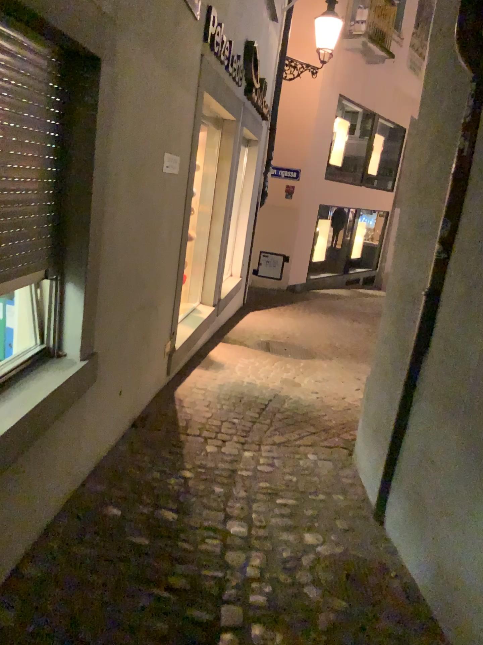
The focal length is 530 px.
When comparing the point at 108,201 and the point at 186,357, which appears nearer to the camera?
the point at 108,201

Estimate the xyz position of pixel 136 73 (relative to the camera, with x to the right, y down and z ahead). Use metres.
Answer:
(-0.45, -1.04, 2.29)

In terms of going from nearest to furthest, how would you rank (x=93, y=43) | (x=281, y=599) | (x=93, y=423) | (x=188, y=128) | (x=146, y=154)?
(x=93, y=43) → (x=281, y=599) → (x=93, y=423) → (x=146, y=154) → (x=188, y=128)

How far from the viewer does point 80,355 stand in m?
2.21

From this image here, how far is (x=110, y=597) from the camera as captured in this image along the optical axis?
183 centimetres

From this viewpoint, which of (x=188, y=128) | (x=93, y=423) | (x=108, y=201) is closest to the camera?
(x=108, y=201)

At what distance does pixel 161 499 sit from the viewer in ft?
8.23

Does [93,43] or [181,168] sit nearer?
[93,43]

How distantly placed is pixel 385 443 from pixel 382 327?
59 centimetres

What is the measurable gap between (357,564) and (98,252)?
167 centimetres

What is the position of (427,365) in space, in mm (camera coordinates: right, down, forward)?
(810, 216, 2307)

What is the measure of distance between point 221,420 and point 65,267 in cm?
186

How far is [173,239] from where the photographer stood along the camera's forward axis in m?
3.52

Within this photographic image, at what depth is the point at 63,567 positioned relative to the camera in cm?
192

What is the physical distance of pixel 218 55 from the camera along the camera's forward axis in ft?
13.3

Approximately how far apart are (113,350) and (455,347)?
61.2 inches

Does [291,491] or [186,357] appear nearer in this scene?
[291,491]

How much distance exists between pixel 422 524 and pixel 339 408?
2.06 metres

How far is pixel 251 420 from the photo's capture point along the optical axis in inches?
146

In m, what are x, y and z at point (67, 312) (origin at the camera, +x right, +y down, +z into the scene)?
(-0.70, -0.01, 2.16)

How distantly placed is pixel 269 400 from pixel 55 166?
8.90ft

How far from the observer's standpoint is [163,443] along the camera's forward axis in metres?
3.12

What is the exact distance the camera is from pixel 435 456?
6.84 ft
